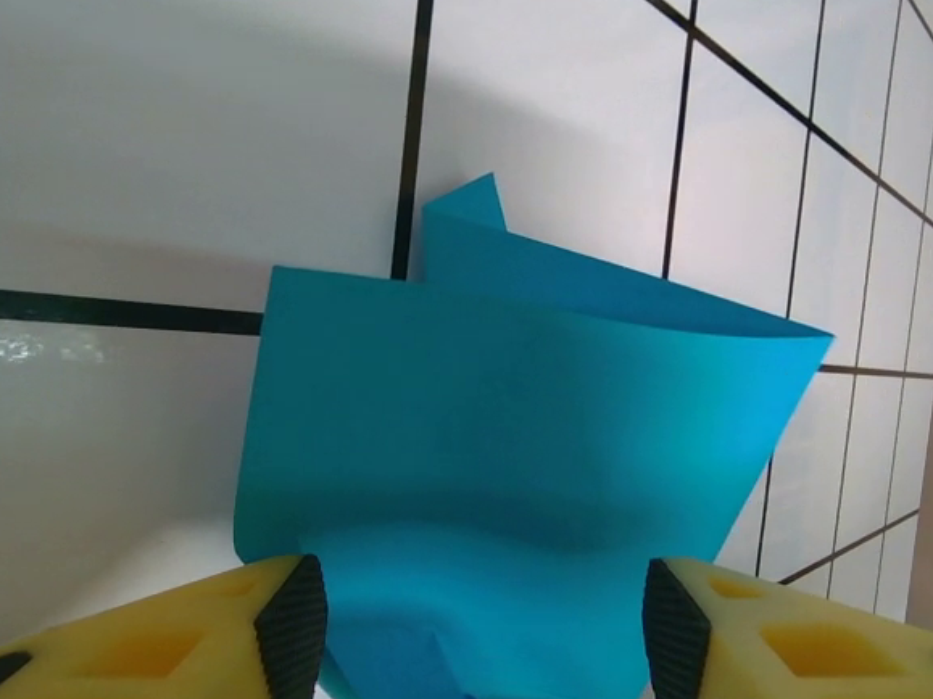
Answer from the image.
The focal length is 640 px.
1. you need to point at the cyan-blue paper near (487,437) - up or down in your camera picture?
Up.
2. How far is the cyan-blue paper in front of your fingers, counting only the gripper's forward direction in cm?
Around 2.0 cm.
